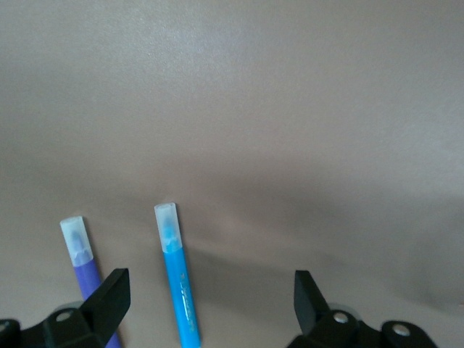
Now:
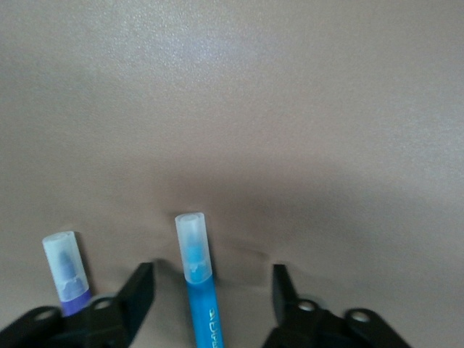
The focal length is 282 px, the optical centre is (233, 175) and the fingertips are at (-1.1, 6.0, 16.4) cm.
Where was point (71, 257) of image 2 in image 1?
[80, 235]
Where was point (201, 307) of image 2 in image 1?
[174, 271]
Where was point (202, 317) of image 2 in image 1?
[175, 279]
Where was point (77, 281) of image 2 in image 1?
[84, 252]
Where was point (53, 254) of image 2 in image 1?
[67, 232]
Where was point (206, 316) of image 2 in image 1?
[177, 277]
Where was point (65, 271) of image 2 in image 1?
[76, 245]
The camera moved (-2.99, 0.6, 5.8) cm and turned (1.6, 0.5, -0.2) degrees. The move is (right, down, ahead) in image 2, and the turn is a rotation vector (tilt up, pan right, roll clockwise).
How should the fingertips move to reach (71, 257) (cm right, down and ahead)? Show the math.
Match in image 1: (80, 235)
Lens distortion: small
Corrected for the turn = (80, 235) rotated by (-1.6, -0.5, 0.2) degrees = (76, 243)
Disparity in y = 243 − 257 = -14 px
Pixels from centre = 243 − 175 = 68 px
Depth = (focal length × move down − pixels from centre × move ahead) / disparity = (282 × 0.6 − 68 × 5.8) / (-14) = (169.2 − 394.4) / (-14) = -225.2 / (-14) = 16.1 cm
Right of the camera ≈ -9.4 cm
Down from the camera ≈ 4.8 cm
From the fingertips = (right, down, depth) − fingertips = (-9.4, 4.8, 16.1) − (-1.1, 6.0, 16.4) = (-8.3, -1.2, -0.3) cm
Would closing now pinch that exact spot? no
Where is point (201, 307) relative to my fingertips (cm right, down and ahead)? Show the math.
Match in image 1: (174, 271)
Lens distortion: small
Corrected for the turn = (174, 271) rotated by (-1.6, -0.5, 0.2) degrees = (170, 280)
Disparity in x = 170 − 201 = -31 px
Pixels from centre = 170 − 233 = -63 px
Depth = (focal length × move right − pixels from centre × move ahead) / disparity = (282 × (-2.99) − (-63) × 5.8) / (-31) = (-843.18 − (-365.4)) / (-31) = -477.78 / (-31) = 15.4 cm
Right of the camera = (x − centre x) × depth / focal length = (201 − 233) × 15.4 / 282 = -1.7 cm
Down from the camera = (y − centre y) × depth / focal length = (307 − 175) × 15.4 / 282 = 7.2 cm
From the fingertips = (right, down, depth) − fingertips = (-1.7, 7.2, 15.4) − (-1.1, 6.0, 16.4) = (-0.6, 1.2, -1.0) cm
Would closing now pinch that exact spot? maybe
